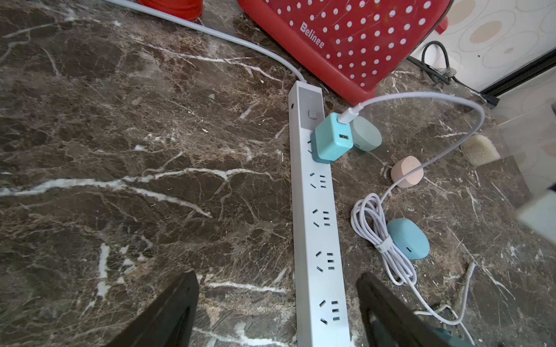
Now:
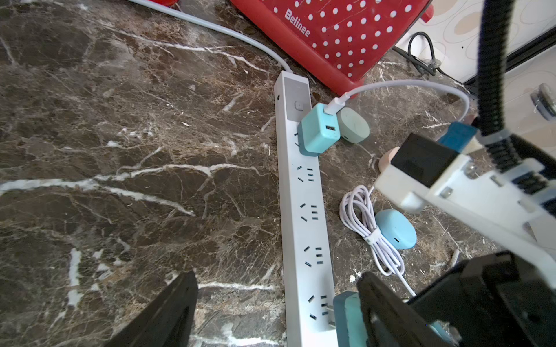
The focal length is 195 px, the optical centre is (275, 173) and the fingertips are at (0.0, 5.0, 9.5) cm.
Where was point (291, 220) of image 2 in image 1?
[303, 225]
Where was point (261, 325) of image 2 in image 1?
[272, 326]
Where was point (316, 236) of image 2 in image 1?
[328, 241]
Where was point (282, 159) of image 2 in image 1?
[295, 165]
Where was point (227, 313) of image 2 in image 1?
[240, 312]
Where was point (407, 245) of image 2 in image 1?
[419, 255]
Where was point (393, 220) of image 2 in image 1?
[405, 229]
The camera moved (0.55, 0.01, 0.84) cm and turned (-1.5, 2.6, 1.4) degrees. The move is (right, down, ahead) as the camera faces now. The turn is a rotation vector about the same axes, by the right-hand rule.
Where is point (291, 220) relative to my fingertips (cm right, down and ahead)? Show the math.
Same point in image 1: (303, 225)
Lens distortion: small
Corrected for the turn = (303, 225) rotated by (1.5, -2.6, -1.4) degrees = (295, 219)
Parallax in x = 295 - 291 = 4 px, too small to triangulate
Depth ≈ 20.4 cm
Right of the camera ≈ 1.7 cm
Down from the camera ≈ 4.6 cm
Offset = (right, down, depth) - fingertips = (1.7, 4.6, 20.4) - (0.0, 5.0, 9.5) = (1.7, -0.4, 10.9) cm
Between the fingers? no
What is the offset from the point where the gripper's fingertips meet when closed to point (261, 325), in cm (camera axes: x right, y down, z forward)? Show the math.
Same point in image 1: (272, 326)
Lens distortion: small
Corrected for the turn = (272, 326) rotated by (1.5, -2.6, -1.4) degrees = (267, 318)
Parallax in y = 318 - 325 = -7 px, too small to triangulate
Depth ≈ 18.9 cm
Right of the camera ≈ -1.4 cm
Down from the camera ≈ 13.9 cm
Offset = (right, down, depth) - fingertips = (-1.4, 13.9, 18.9) - (0.0, 5.0, 9.5) = (-1.4, 8.9, 9.4) cm
Between the fingers? no
